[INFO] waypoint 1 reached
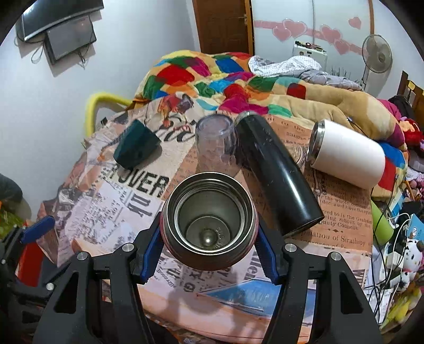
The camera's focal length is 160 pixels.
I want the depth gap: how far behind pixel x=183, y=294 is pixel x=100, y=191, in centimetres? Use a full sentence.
Behind pixel x=183, y=294, at a greater camera distance, sits pixel x=100, y=191, by 12.7 centimeters.
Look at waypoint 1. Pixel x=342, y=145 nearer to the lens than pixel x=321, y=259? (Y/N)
N
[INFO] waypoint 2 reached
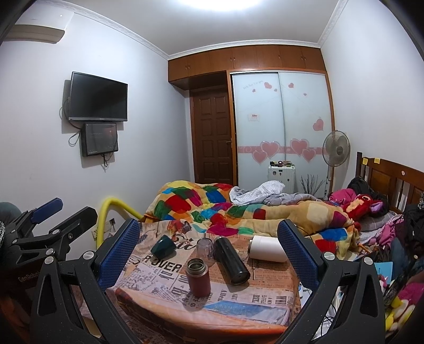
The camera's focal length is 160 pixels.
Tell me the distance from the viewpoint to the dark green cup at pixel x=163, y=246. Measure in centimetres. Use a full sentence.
The distance from the camera to the dark green cup at pixel x=163, y=246 comes out to 55.4 centimeters.
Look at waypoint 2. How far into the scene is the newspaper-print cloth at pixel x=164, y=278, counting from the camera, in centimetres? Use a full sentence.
From the lens, the newspaper-print cloth at pixel x=164, y=278 is about 45.8 centimeters away.
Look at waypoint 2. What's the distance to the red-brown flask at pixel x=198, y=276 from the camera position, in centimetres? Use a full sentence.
In camera coordinates, the red-brown flask at pixel x=198, y=276 has a depth of 35.0 centimeters.
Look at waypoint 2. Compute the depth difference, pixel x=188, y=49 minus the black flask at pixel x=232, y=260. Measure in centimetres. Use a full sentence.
The additional distance from the camera to pixel x=188, y=49, beyond the black flask at pixel x=232, y=260, is 167.7 centimeters.
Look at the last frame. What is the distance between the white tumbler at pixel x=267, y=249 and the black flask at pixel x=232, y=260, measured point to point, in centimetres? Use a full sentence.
Measured in 3D, the distance from the white tumbler at pixel x=267, y=249 to the black flask at pixel x=232, y=260 is 12.4 centimeters.
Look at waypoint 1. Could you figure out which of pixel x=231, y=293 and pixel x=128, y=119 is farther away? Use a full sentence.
Comparing pixel x=128, y=119 and pixel x=231, y=293, the more distant object is pixel x=128, y=119.
